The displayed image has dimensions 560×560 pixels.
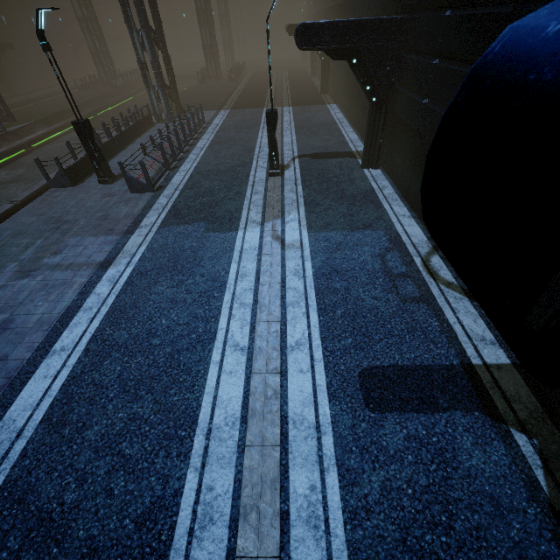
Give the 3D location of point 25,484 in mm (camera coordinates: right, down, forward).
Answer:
(-3809, 3061, 4195)

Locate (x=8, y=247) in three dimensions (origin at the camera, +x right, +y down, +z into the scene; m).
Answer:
(-8.81, -1.06, 9.08)

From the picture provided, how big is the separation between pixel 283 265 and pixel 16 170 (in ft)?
67.5

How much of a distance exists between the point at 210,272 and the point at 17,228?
791 cm

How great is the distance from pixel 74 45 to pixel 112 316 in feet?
208

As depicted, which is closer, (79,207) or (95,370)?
(95,370)

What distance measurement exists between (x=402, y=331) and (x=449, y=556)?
11.3 feet

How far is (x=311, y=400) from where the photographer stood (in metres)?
4.93

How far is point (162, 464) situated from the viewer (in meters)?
4.31

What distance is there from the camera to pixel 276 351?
5.68m

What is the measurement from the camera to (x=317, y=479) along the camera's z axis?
13.3 ft

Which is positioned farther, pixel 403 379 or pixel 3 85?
pixel 3 85

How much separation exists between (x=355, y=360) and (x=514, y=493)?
2.75 meters

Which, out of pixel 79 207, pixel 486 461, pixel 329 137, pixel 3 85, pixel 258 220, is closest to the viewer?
pixel 486 461

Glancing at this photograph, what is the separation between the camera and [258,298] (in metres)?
6.80

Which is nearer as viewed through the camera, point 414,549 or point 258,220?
point 414,549

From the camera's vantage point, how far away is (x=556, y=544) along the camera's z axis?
3.46 metres

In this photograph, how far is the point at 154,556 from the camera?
11.7ft

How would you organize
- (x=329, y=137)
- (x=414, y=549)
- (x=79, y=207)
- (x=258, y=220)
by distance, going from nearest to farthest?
(x=414, y=549)
(x=258, y=220)
(x=79, y=207)
(x=329, y=137)

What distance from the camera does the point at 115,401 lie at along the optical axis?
509cm

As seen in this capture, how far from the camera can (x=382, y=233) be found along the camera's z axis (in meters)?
8.67

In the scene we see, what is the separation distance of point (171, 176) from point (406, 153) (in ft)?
32.7

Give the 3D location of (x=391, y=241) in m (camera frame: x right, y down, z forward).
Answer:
(3.32, -1.16, 8.34)
